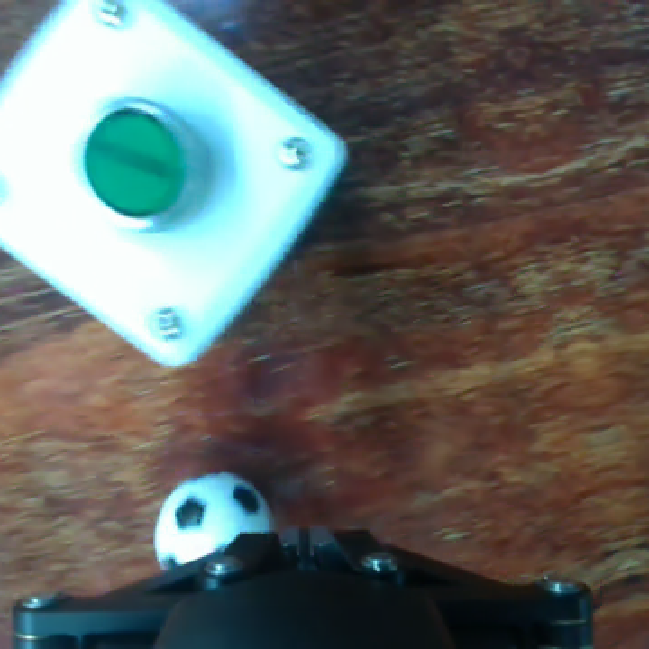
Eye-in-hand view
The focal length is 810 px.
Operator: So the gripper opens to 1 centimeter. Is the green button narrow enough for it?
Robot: Nope.
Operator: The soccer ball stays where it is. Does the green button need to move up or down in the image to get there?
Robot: Down.
